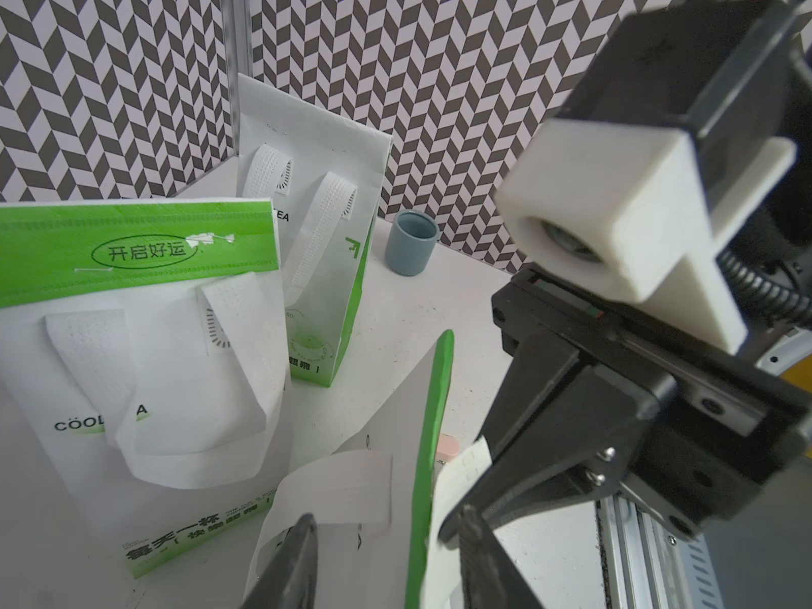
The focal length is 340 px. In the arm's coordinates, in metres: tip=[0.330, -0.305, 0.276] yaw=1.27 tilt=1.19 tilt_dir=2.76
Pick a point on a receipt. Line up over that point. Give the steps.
Receipt: at (455, 482)
Where the gripper would land: (315, 603)
Error right in the image ≈ 0.027 m
Error up in the image ≈ 0.011 m
Image right, in the arm's axes = (cos(yaw), sin(yaw)) = (cos(1.27), sin(1.27)) = (0.296, 0.955)
Image up, in the arm's axes = (-sin(yaw), cos(yaw)) = (-0.955, 0.296)
Move = error right × image right + error up × image up = 0.027 × (0.296, 0.955) + 0.011 × (-0.955, 0.296) = (-0.003, 0.029) m
Target = tip + move = (0.330, -0.305) + (-0.003, 0.029) = (0.327, -0.276) m
Distance to move = √((-0.003)² + 0.029²) = 0.029 m
Lined up already (within 0.02 m)? 0.029 ≥ 0.02, so no
